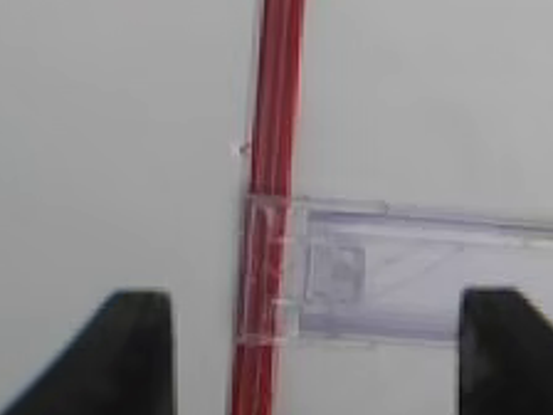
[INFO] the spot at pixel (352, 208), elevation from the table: 0.0 centimeters
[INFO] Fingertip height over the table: 18.8 centimeters
